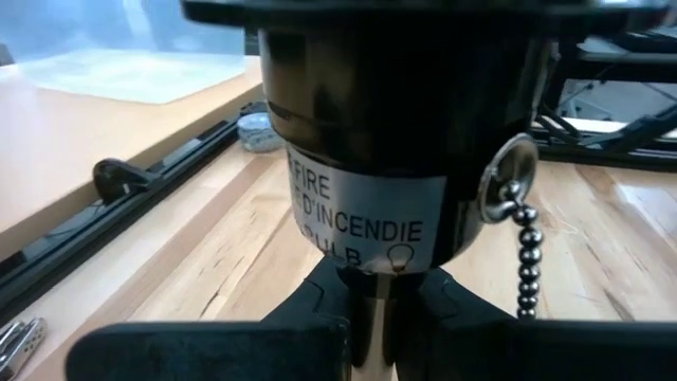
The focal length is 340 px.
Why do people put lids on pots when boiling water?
A lid keeps heat in, so the water boils faster.
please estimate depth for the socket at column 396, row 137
Around 0.051 meters.
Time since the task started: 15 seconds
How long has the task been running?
15 seconds
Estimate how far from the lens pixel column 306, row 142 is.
Around 0.057 meters.
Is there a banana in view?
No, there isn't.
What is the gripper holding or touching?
It appears to be holding a shiny, dark lamp socket with a printed label.
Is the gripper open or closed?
Its fingers look nearly closed, with only a narrow gap between them.
